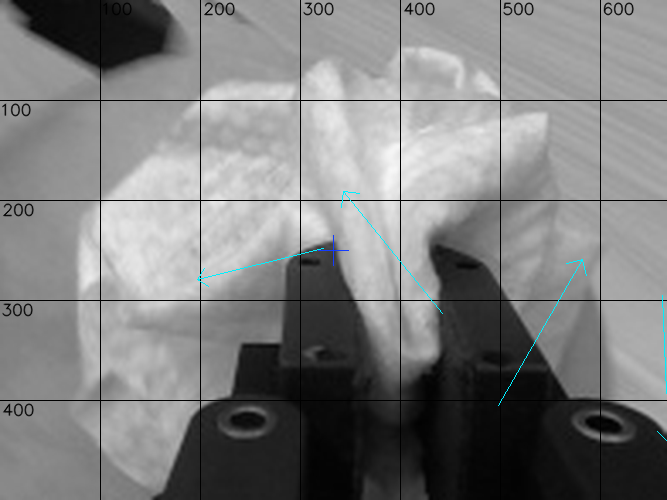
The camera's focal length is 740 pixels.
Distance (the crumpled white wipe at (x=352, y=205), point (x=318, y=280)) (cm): 1
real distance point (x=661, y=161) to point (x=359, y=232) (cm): 20
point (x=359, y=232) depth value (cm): 9
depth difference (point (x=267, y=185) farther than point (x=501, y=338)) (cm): 3
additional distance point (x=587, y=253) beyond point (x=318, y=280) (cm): 4
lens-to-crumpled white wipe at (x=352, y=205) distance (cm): 9
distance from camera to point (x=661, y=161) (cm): 26
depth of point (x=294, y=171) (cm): 11
